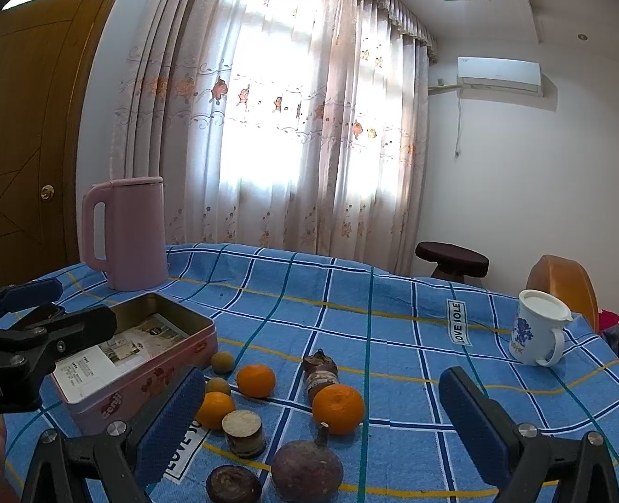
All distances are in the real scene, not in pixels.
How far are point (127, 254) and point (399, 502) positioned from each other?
0.553 meters

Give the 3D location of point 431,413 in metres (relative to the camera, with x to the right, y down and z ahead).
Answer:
(0.126, 0.164, 0.236)

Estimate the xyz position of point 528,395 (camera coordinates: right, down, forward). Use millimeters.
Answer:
(285, 177, 247)

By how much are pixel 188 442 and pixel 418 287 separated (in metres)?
0.422

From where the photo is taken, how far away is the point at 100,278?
48.9 cm

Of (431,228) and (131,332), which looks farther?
(431,228)

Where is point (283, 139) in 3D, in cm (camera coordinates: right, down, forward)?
(-14.0, -59.0, 140.2)

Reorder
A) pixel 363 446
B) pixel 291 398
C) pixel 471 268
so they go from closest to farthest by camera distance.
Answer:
pixel 363 446 < pixel 291 398 < pixel 471 268

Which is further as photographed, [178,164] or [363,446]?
[178,164]

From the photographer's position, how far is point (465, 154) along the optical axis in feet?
7.193

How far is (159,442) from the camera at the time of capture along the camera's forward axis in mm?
61

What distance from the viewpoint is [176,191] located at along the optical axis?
1072mm

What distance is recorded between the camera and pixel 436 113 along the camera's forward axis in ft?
7.566

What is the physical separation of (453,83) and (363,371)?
284.4 cm

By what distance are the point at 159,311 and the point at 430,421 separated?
1.268 feet

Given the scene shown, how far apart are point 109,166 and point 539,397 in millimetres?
1296

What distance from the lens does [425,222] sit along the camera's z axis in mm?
2526

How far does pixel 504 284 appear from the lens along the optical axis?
79.37 inches

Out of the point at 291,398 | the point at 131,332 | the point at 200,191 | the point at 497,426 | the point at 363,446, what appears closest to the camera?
the point at 497,426

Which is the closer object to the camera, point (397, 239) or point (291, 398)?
point (291, 398)

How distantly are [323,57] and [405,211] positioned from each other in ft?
4.770

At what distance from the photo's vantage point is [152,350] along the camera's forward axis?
0.997 ft

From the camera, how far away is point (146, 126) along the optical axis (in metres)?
0.885
